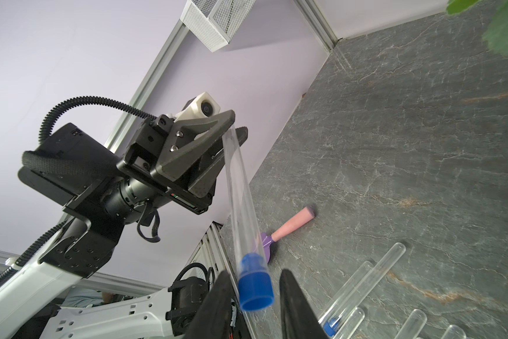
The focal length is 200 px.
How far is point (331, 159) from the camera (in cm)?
43.6
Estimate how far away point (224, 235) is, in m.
0.62
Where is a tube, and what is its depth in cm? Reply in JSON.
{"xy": [414, 323], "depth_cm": 22.9}
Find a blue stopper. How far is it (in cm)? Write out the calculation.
Position in the image: (255, 281)
Endpoints: (238, 283), (270, 279)
Size in pixels = √((270 − 238)² + (283 − 279)²) = 32 px
True size ≈ 1.4 cm
Depth = focal length × true size ÷ size in pixels = 200 × 1.4 ÷ 32 = 8.8 cm
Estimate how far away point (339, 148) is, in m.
0.43
